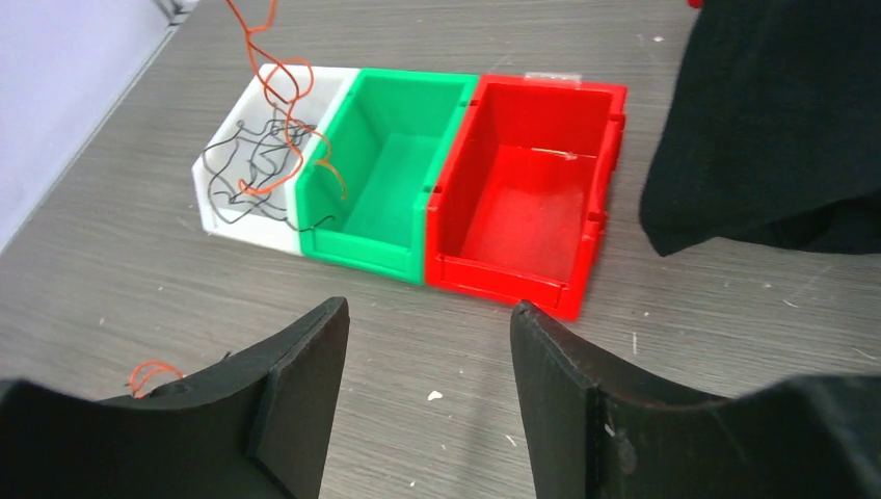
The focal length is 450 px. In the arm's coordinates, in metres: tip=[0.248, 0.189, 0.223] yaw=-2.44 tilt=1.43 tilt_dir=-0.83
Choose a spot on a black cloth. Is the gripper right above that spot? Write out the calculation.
Black cloth: at (766, 171)
Where the gripper would land: (504, 426)
Offset right in the image ≈ 0.113 m
Offset up in the image ≈ 0.034 m
Image right, in the arm's axes = (cos(yaw), sin(yaw)) = (cos(-2.44), sin(-2.44)) = (-0.764, -0.645)
Image up, in the arm's axes = (-sin(yaw), cos(yaw)) = (0.645, -0.764)
Move = offset right × image right + offset up × image up = 0.113 × (-0.764, -0.645) + 0.034 × (0.645, -0.764) = (-0.064, -0.099) m
Target = tip + move = (0.248, 0.189) + (-0.064, -0.099) = (0.184, 0.090) m
Distance to move = √((-0.064)² + (-0.099)²) = 0.118 m
Lined up (within 0.02 m)? 0.118 ≥ 0.02, so no
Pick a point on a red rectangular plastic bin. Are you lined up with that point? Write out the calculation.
Red rectangular plastic bin: at (515, 222)
Where the gripper would land: (504, 426)
Offset right in the image ≈ 0.024 m
Offset up in the image ≈ 0.168 m
Image right, in the arm's axes = (cos(yaw), sin(yaw)) = (cos(-2.44), sin(-2.44)) = (-0.764, -0.645)
Image up, in the arm's axes = (-sin(yaw), cos(yaw)) = (0.645, -0.764)
Move = offset right × image right + offset up × image up = 0.024 × (-0.764, -0.645) + 0.168 × (0.645, -0.764) = (0.090, -0.144) m
Target = tip + move = (0.248, 0.189) + (0.090, -0.144) = (0.338, 0.045) m
Distance to move = √(0.090² + (-0.144)²) = 0.170 m
Lined up (within 0.02 m)? 0.170 ≥ 0.02, so no
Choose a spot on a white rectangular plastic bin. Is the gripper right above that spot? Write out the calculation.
White rectangular plastic bin: at (248, 156)
Where the gripper would land: (504, 426)
Offset right in the image ≈ -0.229 m
Offset up in the image ≈ 0.257 m
Image right, in the arm's axes = (cos(yaw), sin(yaw)) = (cos(-2.44), sin(-2.44)) = (-0.764, -0.645)
Image up, in the arm's axes = (-sin(yaw), cos(yaw)) = (0.645, -0.764)
Move = offset right × image right + offset up × image up = -0.229 × (-0.764, -0.645) + 0.257 × (0.645, -0.764) = (0.341, -0.049) m
Target = tip + move = (0.248, 0.189) + (0.341, -0.049) = (0.589, 0.140) m
Distance to move = √(0.341² + (-0.049)²) = 0.345 m
Lined up (within 0.02 m)? 0.345 ≥ 0.02, so no
